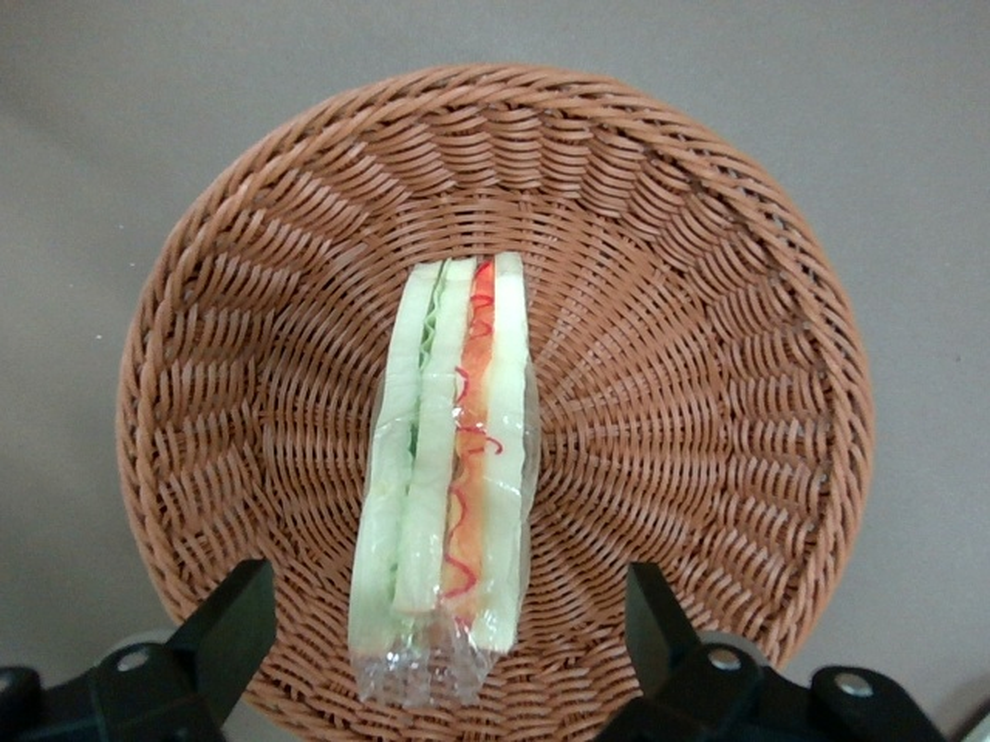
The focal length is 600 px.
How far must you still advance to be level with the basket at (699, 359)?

roughly 109 millimetres

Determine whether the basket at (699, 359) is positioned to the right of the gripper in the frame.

yep

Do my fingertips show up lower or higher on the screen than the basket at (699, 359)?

lower

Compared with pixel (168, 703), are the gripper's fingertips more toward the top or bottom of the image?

top

